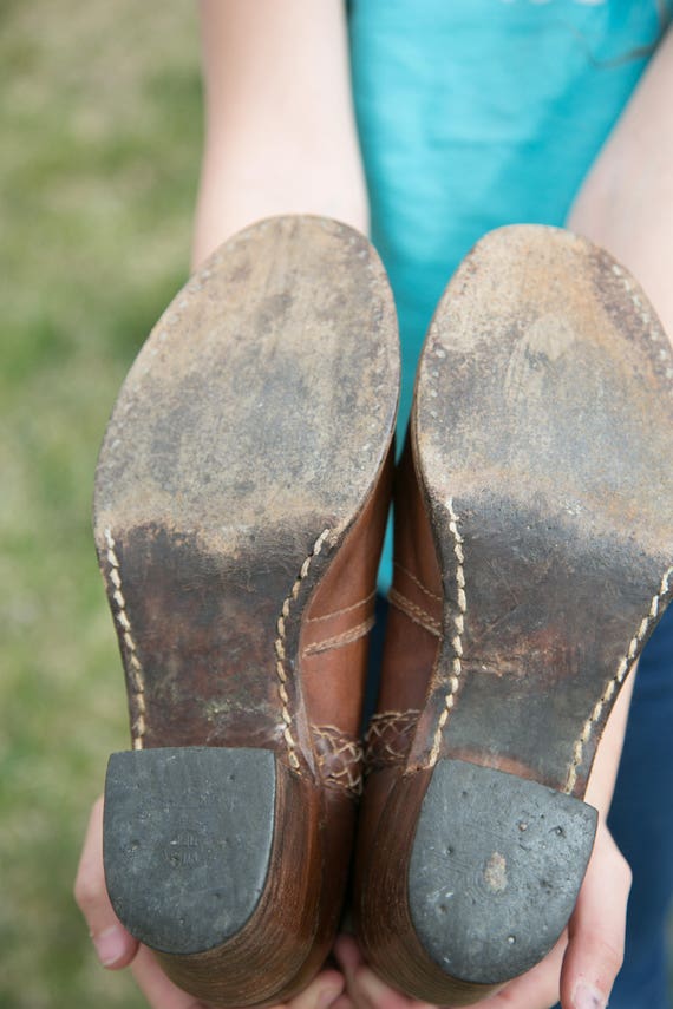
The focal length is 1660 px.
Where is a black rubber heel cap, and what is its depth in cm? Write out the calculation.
Pixel: (494, 871)
Opposite edges: (475, 982), (510, 774)
Apparent size = √((510 − 475)² + (982 − 774)²) = 211 px
Real size ≈ 5.8 cm
Distance = focal length × real size / apparent size = 1660 × 5.8 / 211 = 45.6 cm
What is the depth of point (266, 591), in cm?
49.6
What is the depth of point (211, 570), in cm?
49.6
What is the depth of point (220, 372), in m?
0.526
